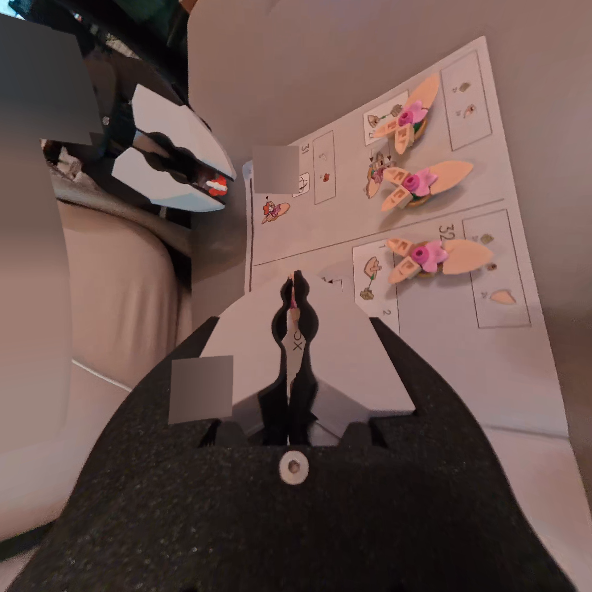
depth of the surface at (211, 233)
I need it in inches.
Approximately 10.1 in

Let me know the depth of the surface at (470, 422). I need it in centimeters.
Approximately 6.1 cm

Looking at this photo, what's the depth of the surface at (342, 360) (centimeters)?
Approximately 7.7 cm

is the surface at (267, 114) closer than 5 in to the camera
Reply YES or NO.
NO

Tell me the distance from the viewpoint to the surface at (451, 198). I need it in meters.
Approximately 0.128 m

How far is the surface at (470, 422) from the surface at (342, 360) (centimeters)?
Approximately 3.5 cm

